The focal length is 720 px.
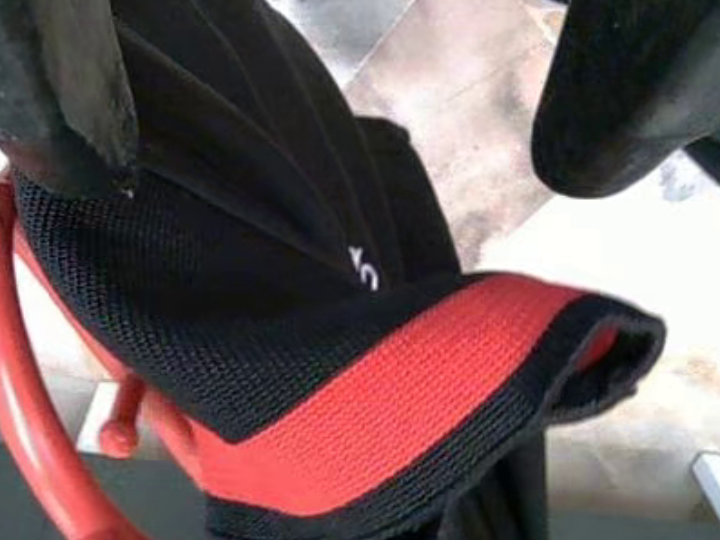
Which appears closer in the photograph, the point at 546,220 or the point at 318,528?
the point at 318,528

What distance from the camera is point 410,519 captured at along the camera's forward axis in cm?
9.8

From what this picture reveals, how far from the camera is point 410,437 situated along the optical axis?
0.312ft

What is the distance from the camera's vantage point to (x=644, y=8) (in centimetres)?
7.2

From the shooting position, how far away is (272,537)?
106 millimetres

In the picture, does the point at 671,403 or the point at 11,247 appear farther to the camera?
the point at 671,403

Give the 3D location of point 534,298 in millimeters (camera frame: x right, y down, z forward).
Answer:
(23, 4, 97)

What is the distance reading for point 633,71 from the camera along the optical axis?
0.255 feet

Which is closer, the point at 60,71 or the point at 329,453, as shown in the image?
the point at 60,71

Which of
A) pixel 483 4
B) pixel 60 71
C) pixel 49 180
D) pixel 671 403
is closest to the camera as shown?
pixel 60 71

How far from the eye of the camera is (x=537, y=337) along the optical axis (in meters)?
0.094

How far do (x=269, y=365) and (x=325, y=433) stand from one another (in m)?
0.012

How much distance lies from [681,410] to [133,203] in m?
1.221

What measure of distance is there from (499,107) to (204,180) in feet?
2.568

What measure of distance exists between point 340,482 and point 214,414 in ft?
0.066

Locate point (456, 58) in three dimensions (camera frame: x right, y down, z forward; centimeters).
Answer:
(10.8, -24.2, 82.3)

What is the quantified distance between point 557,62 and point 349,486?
6.3 cm

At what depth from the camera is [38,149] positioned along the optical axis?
77mm

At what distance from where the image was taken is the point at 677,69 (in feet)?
0.238

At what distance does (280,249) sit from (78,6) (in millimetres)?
64

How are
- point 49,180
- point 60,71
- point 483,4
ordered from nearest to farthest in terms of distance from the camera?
point 60,71
point 49,180
point 483,4

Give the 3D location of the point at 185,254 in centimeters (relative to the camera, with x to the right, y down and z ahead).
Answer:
(-2.7, -0.2, 11.0)

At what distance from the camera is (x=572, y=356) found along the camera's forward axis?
0.095 meters
